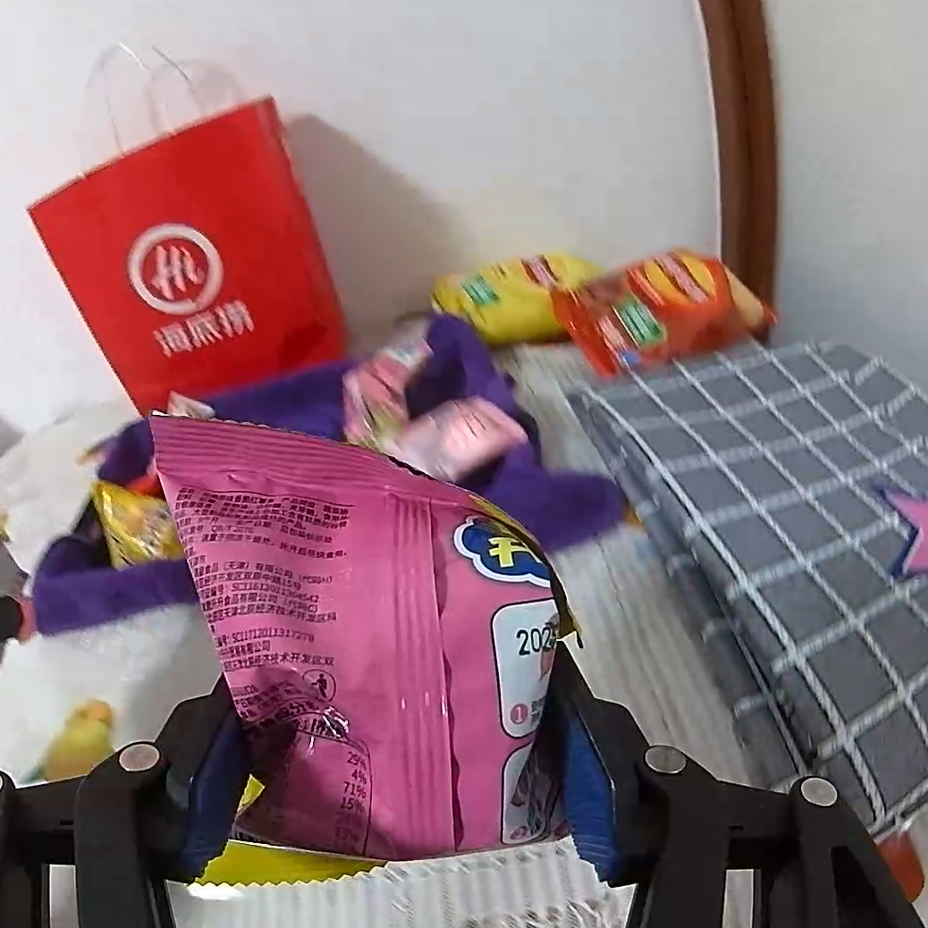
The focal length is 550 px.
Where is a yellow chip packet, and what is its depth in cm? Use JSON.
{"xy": [503, 299], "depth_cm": 46.0}
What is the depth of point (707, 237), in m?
0.528
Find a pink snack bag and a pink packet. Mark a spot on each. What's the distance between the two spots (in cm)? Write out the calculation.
Pink snack bag: pixel (383, 626), depth ≈ 9.5 cm
Pink packet: pixel (459, 436), depth ≈ 31.8 cm
Gap in the image plane ≈ 7.3 cm
Depth gap = 31.8 - 9.5 = 22.3 cm
Total distance = sqrt(gap in the image plane^2 + depth gap^2) = sqrt(7.3^2 + 22.3^2) = 23.5 cm
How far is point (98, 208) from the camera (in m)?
0.362
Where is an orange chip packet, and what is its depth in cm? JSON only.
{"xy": [677, 303], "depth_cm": 39.1}
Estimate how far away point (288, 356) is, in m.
0.493
